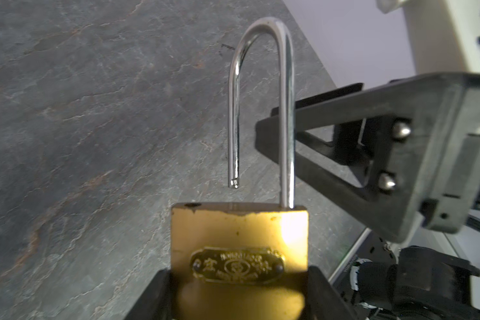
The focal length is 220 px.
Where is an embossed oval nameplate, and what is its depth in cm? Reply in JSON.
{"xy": [250, 265], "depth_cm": 8.3}
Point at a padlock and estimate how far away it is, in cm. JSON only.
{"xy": [239, 245], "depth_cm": 8.4}
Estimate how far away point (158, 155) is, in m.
0.308
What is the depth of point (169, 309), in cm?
8.7
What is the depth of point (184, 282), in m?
0.087
